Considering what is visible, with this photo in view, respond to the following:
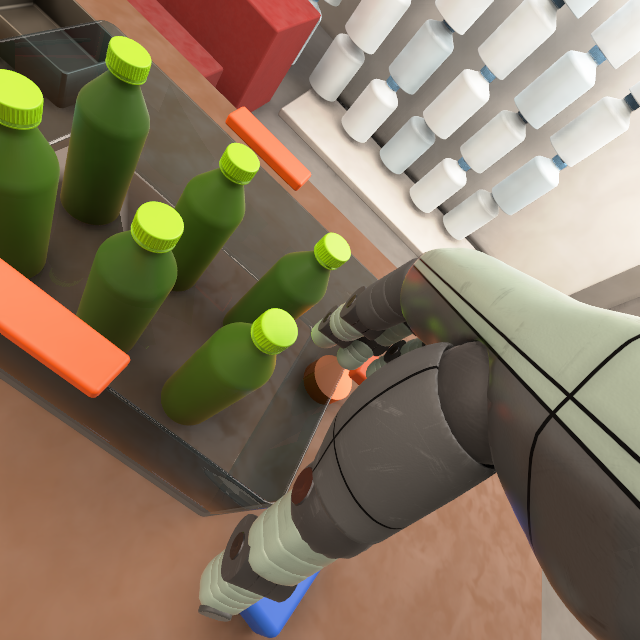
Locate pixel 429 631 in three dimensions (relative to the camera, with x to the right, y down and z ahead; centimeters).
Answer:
(12.2, 34.7, 44.4)

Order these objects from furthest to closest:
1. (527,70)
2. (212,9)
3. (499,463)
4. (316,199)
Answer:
(527,70) → (212,9) → (316,199) → (499,463)

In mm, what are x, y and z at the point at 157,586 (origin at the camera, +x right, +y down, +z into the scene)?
(-130, 213, 318)

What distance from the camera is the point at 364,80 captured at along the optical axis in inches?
98.06

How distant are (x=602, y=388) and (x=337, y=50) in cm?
257.0

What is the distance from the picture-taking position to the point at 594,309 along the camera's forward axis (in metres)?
0.08

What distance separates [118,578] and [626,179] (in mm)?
2949

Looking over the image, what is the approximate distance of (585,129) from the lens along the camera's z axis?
6.502ft

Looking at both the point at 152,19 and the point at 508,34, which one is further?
the point at 508,34

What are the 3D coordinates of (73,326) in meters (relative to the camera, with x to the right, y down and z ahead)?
(-0.132, 0.003, 0.214)

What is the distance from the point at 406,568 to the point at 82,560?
1.110 ft

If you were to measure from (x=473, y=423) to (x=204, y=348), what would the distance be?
9.56 inches

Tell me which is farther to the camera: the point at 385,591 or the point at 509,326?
the point at 385,591

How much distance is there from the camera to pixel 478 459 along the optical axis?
3.50 inches

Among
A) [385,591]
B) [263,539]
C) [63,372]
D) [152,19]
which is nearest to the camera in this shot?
[263,539]

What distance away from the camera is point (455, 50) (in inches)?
87.28

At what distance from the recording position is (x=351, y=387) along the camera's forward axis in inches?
20.65

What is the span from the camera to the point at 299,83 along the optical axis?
96.04 inches

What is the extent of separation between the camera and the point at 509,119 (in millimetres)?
2095

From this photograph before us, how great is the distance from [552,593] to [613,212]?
2140mm

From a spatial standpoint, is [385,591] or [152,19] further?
[152,19]

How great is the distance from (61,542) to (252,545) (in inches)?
10.07

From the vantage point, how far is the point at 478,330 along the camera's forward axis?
3.69 inches
